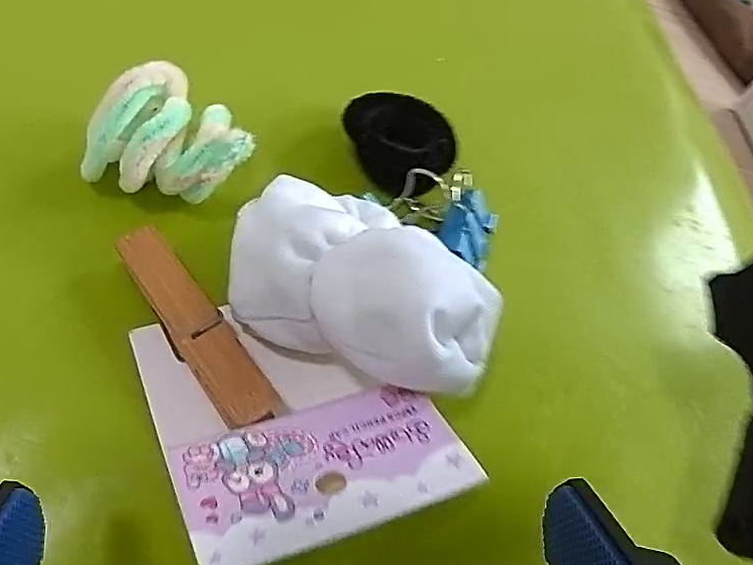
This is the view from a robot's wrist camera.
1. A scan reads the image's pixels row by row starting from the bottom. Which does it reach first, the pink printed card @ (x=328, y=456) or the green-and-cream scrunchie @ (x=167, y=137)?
the pink printed card
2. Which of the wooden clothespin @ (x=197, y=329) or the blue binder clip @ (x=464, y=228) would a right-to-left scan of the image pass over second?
the wooden clothespin
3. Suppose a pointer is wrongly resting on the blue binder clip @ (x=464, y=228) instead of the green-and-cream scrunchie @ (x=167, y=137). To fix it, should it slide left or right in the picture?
left
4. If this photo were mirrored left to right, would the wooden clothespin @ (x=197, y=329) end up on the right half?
yes
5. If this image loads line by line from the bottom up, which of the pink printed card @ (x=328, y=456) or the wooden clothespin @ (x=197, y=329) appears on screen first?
the pink printed card
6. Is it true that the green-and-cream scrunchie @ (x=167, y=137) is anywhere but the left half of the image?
no
